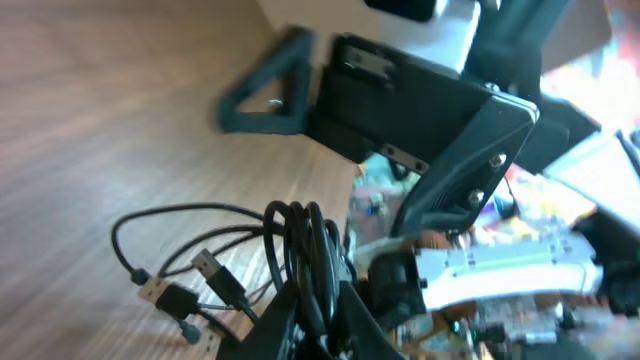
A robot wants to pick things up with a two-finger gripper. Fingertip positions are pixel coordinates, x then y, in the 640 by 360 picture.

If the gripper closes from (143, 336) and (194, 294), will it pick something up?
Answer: Yes

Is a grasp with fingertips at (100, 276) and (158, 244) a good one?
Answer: No

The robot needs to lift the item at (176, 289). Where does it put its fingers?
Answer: [[133, 319], [179, 280]]

